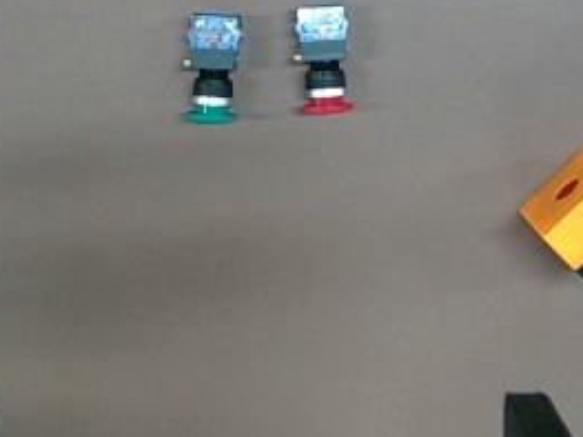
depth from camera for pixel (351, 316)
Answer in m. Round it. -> Maybe 0.68 m.
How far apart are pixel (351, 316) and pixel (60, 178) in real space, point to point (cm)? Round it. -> ~25 cm
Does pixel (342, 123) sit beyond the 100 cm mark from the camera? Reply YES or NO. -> NO
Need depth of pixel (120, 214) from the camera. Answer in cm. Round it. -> Maybe 67 cm.
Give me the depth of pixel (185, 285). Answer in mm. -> Around 681 mm.
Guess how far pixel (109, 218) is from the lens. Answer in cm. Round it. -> It's 67 cm away.
